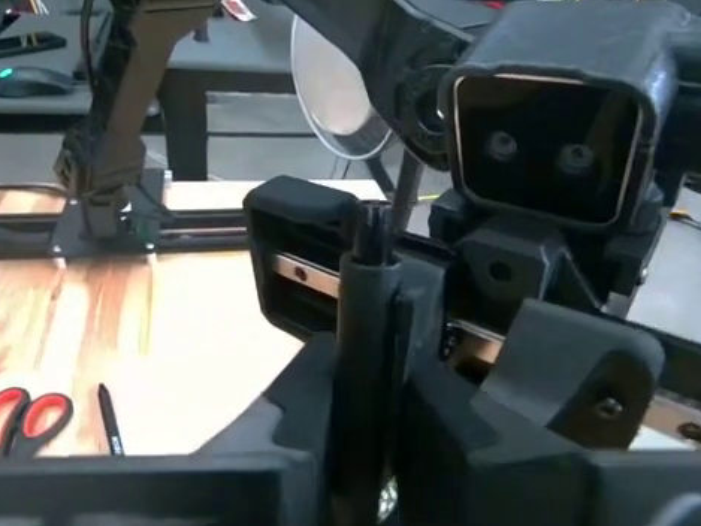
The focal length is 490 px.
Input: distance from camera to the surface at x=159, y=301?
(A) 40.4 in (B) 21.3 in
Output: (B)
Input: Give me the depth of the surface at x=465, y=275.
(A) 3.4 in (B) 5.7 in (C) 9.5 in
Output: (B)
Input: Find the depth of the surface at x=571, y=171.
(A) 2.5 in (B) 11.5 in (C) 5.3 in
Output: (C)
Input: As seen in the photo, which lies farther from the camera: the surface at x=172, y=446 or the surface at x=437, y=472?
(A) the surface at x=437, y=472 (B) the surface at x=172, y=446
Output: (B)
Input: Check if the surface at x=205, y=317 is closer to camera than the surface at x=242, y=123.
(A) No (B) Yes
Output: (B)
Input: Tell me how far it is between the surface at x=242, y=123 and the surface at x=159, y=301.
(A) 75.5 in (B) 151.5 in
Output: (A)
